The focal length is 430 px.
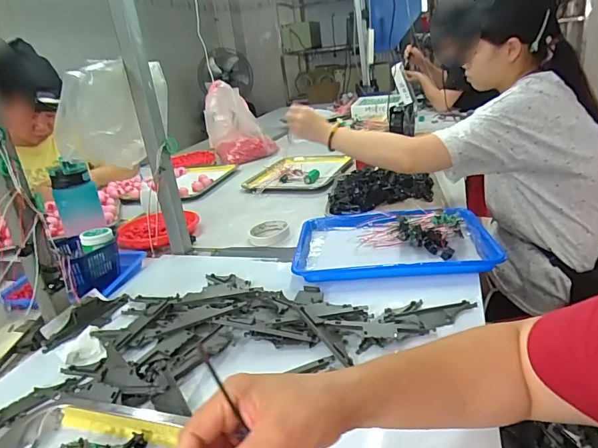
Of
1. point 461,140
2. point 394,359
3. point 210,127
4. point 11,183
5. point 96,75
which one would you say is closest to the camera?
point 394,359

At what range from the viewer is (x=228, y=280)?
729 millimetres

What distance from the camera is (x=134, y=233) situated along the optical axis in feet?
3.215

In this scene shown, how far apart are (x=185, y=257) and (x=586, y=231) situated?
885mm

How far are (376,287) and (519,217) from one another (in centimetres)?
51.4

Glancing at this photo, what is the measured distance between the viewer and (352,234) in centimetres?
84.1

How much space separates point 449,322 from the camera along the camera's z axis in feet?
1.796

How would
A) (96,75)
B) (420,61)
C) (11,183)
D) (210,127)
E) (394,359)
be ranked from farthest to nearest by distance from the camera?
(420,61)
(210,127)
(96,75)
(11,183)
(394,359)

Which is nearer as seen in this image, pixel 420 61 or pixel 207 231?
pixel 207 231

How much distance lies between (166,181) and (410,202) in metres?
0.545

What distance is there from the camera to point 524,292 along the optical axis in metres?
1.023

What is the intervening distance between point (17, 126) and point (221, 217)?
2.478 feet

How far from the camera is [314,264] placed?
0.717 metres

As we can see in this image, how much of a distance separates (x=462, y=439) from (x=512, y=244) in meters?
0.743

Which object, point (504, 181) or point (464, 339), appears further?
point (504, 181)

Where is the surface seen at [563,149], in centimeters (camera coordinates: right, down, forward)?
(57.2, -16.2, 90.2)

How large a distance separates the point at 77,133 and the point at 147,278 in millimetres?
274

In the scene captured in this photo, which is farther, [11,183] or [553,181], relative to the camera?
[553,181]

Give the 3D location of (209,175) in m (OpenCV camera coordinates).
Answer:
(-0.281, -0.155, 1.359)

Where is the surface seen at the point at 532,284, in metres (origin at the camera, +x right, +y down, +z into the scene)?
(0.562, 0.145, 1.005)

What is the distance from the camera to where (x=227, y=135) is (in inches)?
66.64

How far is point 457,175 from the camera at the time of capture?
0.951 metres

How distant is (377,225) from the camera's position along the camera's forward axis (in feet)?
2.784
